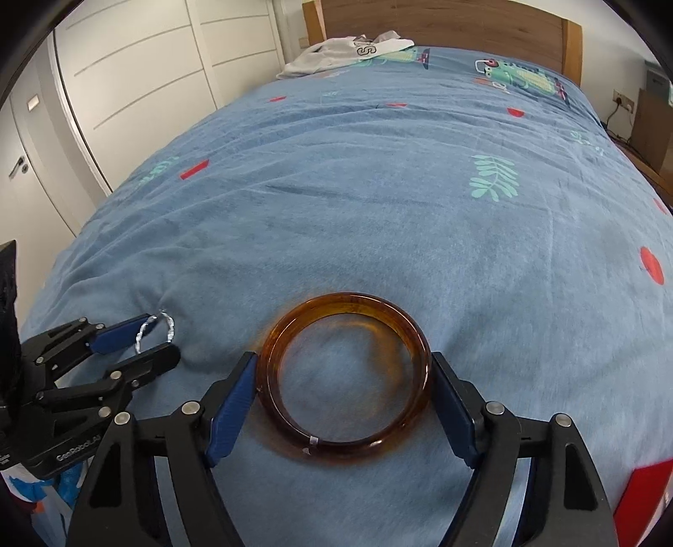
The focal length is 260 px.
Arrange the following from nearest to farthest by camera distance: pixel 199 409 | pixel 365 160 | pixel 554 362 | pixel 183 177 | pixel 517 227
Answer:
pixel 199 409, pixel 554 362, pixel 517 227, pixel 365 160, pixel 183 177

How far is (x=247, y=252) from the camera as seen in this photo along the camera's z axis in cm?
16.3

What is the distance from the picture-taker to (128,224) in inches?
9.32

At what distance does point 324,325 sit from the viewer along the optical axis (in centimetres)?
12.5

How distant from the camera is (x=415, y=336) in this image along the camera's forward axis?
10.5 centimetres

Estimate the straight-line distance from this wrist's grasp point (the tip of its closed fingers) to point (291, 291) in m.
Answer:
0.046

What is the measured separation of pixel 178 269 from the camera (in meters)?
0.168

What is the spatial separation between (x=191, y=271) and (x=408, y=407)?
0.163m

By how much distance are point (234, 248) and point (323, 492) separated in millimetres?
156

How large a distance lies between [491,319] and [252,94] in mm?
994

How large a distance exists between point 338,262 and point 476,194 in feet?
0.416

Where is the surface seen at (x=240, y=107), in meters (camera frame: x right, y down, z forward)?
(-0.283, -0.496, 0.552)

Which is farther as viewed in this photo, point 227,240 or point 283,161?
point 283,161

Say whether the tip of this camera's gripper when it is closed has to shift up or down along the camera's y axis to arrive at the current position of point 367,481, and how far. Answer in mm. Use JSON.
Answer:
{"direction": "down", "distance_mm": 41}

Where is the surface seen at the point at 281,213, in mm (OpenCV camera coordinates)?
(-45, -54, 183)

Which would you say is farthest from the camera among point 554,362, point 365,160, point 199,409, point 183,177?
point 183,177

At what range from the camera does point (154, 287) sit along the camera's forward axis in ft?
0.536

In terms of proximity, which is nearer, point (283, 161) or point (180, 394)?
point (180, 394)

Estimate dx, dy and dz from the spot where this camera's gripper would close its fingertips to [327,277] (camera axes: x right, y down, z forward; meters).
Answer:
(-0.009, -0.041, 0.013)

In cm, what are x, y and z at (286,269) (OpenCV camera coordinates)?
(-3.3, -1.0, 14.9)

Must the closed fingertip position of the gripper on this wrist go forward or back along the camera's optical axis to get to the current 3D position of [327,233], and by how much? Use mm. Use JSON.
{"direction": "forward", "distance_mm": 34}

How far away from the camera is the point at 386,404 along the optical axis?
0.098 meters

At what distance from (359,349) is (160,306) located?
0.467ft

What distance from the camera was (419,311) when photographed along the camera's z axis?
0.124 metres

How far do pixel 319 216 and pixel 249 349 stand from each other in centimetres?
10.0

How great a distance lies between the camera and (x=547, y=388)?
0.088 meters

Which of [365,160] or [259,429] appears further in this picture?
[365,160]
